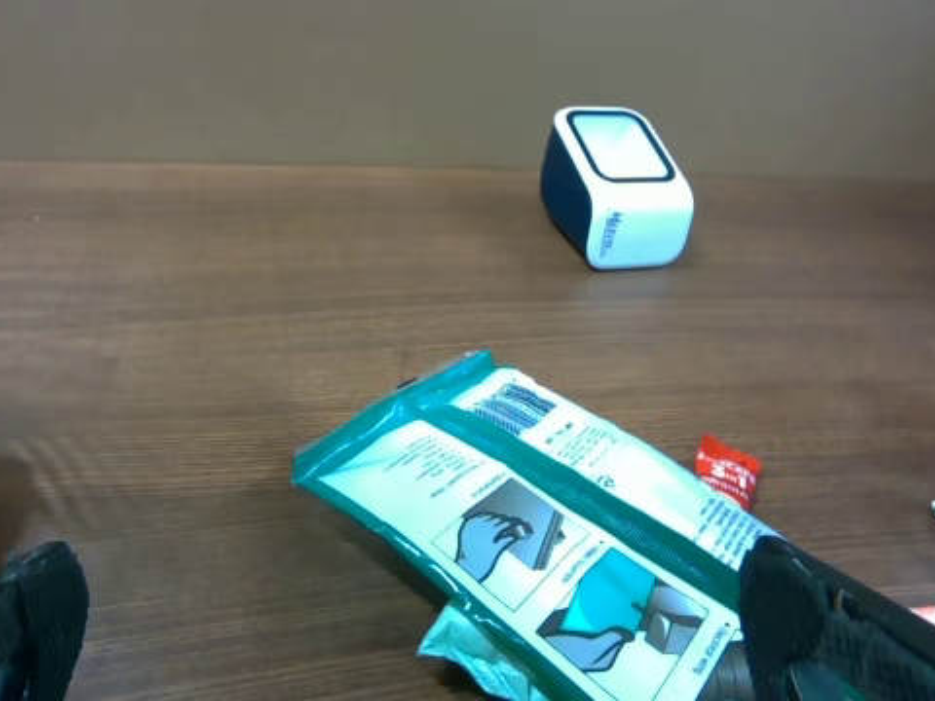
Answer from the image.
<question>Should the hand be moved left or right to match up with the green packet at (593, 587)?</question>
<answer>Right</answer>
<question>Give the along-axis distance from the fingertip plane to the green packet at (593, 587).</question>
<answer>About 91 mm</answer>
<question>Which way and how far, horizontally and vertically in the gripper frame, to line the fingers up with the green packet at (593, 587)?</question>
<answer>Right 62 mm, down 98 mm</answer>
